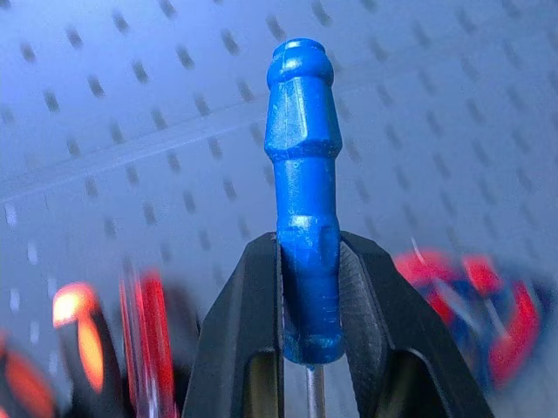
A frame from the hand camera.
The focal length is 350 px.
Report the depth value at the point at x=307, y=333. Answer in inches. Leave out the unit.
3.6

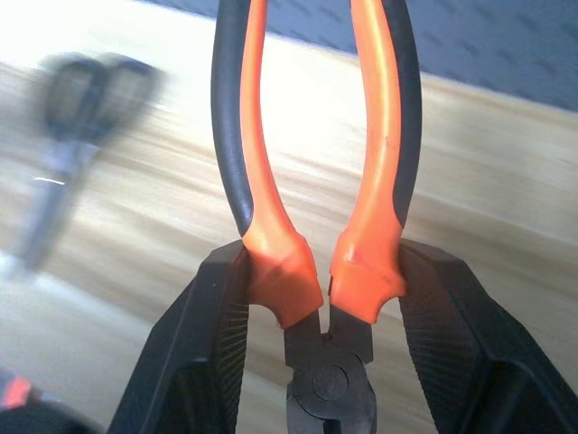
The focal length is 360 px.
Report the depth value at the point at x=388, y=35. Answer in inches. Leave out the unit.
3.6

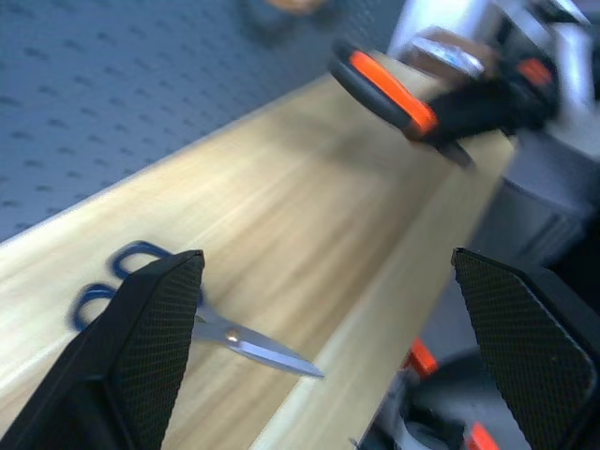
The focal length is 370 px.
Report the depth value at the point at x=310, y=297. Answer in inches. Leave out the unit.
11.4

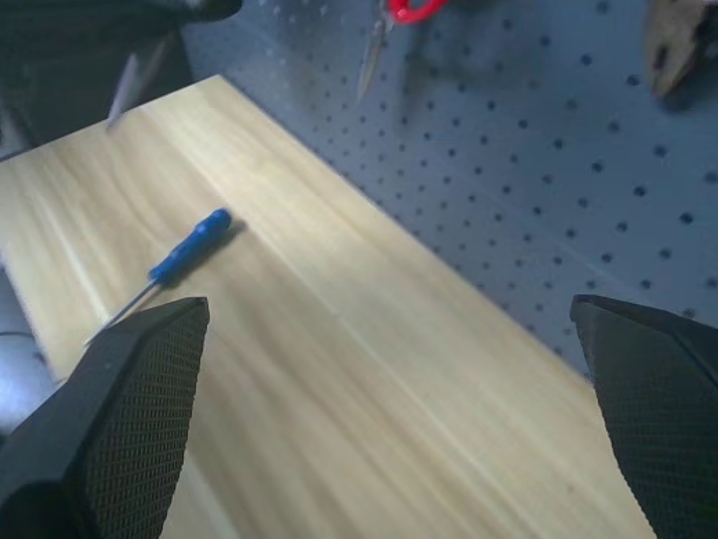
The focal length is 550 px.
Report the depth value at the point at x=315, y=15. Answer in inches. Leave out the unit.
16.5

